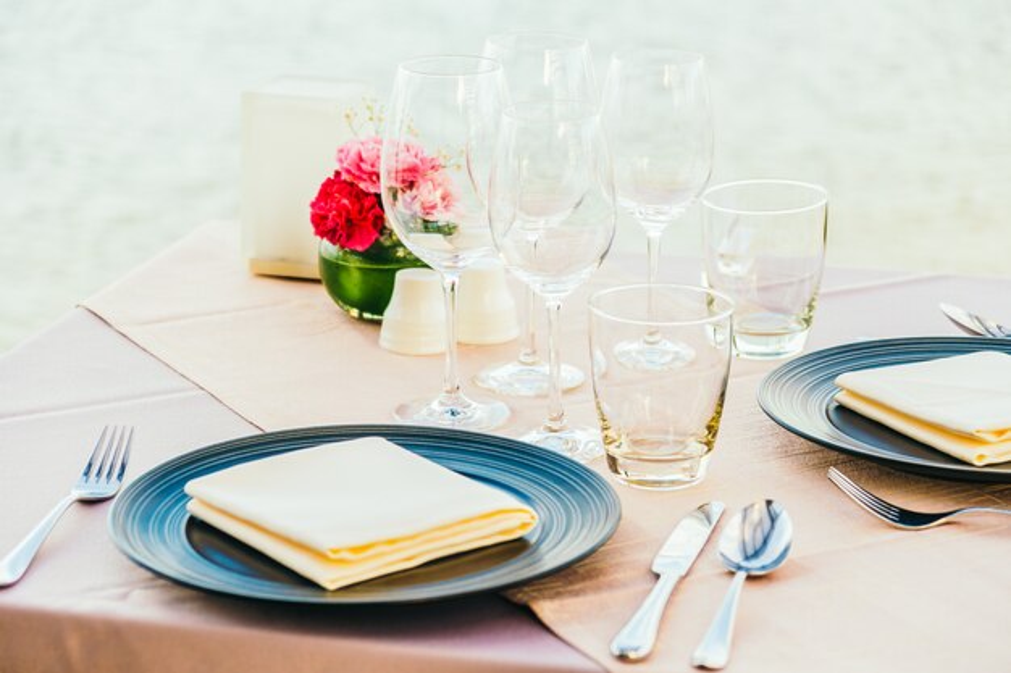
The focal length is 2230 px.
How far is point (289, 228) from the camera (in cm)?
169.6
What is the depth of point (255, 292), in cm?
166.1
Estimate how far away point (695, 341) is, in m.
1.239
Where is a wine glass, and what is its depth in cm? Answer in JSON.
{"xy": [444, 196], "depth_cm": 133.6}
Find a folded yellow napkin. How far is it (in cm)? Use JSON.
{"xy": [354, 509], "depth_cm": 116.7}
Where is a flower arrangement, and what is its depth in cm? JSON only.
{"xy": [365, 218], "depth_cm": 155.3}
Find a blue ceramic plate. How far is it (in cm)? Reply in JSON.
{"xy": [457, 575], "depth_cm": 113.5}
